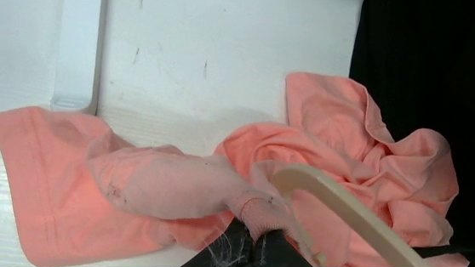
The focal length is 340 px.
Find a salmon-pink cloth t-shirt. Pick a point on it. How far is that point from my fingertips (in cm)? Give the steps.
Where the fingertips would meet: at (258, 216), depth ≈ 14.9 cm
Salmon-pink cloth t-shirt: at (97, 197), depth ≈ 28.2 cm
Ahead = object depth - fingertip depth = 28.2 - 14.9 = 13.3 cm
Right of the fingertips ≈ -14.3 cm
Down from the fingertips ≈ -0.1 cm
Total distance = √(ahead² + right² + down²) = √(13.3² + (-14.3)² + (-0.1)²) = 19.5 cm
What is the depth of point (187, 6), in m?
0.33
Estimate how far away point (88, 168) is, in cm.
26.8
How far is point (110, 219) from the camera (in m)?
0.27
